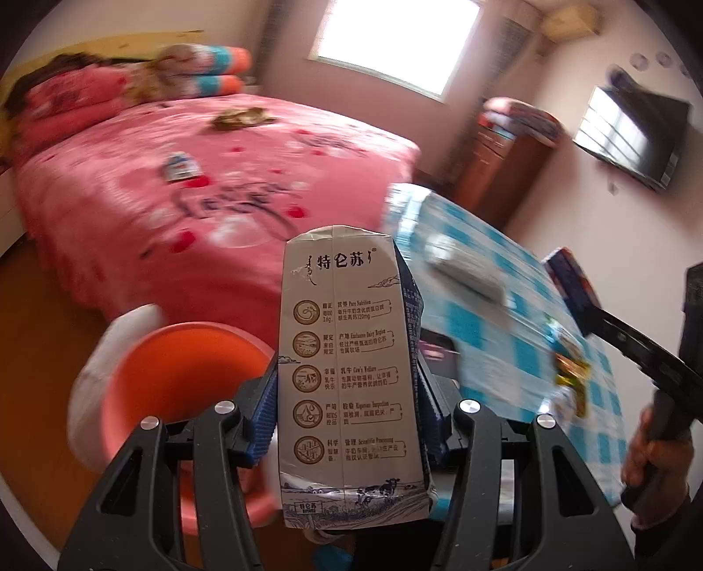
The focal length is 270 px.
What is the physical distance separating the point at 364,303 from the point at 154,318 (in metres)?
0.353

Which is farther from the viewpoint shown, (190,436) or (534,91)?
(534,91)

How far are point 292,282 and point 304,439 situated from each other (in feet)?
0.213

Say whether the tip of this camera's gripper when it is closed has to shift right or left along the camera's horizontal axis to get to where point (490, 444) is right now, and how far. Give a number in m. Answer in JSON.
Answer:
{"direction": "right", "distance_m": 0.039}

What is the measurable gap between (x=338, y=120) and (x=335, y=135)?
0.530 m

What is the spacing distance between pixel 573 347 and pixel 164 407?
1.994 ft

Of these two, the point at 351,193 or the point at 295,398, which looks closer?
the point at 295,398

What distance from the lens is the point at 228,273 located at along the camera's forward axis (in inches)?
14.12

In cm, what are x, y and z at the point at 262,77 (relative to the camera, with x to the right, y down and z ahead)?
(-94.1, -233.2, 221.9)

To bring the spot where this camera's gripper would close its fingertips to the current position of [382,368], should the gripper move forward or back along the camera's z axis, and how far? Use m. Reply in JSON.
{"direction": "back", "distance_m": 0.038}

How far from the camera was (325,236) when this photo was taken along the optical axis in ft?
0.420

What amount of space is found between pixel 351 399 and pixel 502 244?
1.850 feet

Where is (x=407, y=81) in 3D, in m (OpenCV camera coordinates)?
(0.606, -2.086, 2.102)

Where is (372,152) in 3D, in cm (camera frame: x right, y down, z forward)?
(10.4, -55.4, 100.9)

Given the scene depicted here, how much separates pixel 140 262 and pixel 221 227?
0.160 m

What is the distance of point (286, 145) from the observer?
821 mm

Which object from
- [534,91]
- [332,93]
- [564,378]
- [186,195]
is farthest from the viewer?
[332,93]

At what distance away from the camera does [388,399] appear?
0.287ft

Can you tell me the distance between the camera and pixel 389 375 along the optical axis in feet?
0.299

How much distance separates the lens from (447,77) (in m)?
1.931

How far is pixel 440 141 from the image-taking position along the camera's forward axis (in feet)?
7.673

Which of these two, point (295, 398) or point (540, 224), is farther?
point (540, 224)

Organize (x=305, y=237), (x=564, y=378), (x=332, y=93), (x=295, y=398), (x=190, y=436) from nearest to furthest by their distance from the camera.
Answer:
(x=190, y=436), (x=295, y=398), (x=305, y=237), (x=564, y=378), (x=332, y=93)

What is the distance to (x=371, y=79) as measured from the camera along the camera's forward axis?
2.109 metres

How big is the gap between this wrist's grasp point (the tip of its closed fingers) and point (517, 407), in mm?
229

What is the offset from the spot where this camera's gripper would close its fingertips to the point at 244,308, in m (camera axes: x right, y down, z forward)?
(-0.145, -0.004, 0.227)

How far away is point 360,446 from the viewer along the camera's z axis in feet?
0.267
